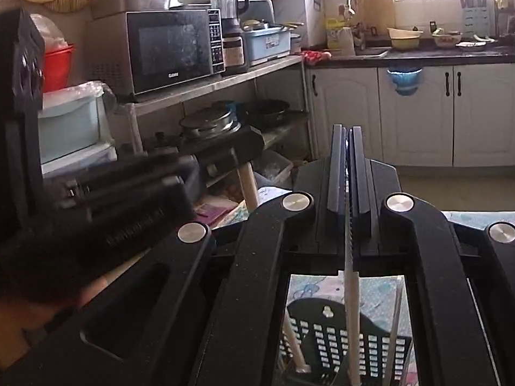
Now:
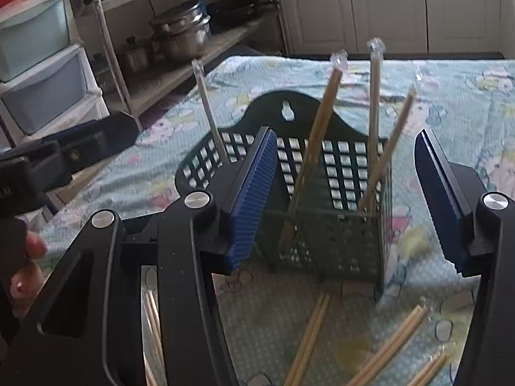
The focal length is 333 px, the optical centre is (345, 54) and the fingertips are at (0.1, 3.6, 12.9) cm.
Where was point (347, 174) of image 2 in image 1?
[373, 354]
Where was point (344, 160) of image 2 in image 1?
[371, 345]
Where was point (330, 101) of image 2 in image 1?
[355, 308]
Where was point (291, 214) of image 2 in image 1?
out of view
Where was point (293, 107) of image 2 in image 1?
[332, 309]
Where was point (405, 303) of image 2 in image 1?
out of view
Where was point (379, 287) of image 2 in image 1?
out of view
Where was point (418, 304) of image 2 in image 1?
out of view
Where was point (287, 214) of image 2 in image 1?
out of view
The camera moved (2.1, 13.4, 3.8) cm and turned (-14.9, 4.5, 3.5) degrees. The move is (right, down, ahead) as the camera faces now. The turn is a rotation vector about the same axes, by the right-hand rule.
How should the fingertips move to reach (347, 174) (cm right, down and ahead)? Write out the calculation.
Match in image 1: (373, 354)
Lens distortion: too large to triangulate
Depth by eye ~ 28.9 cm
Right of the camera ~ 0.1 cm
Down from the camera ~ 10.9 cm
From the fingertips = (right, down, depth) - fingertips = (0.1, 10.9, 28.9) - (0.1, 3.6, 12.9) = (0.0, 7.3, 16.0) cm
Would closing now pinch that exact spot? no
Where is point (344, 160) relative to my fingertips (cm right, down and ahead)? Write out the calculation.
Match in image 1: (371, 345)
Lens distortion: too large to triangulate
Depth by eye ~ 28.3 cm
Right of the camera ~ -0.1 cm
Down from the camera ~ 9.3 cm
From the fingertips = (right, down, depth) - fingertips = (-0.1, 9.3, 28.3) - (0.1, 3.6, 12.9) = (-0.2, 5.7, 15.4) cm
Would closing now pinch that exact spot? no
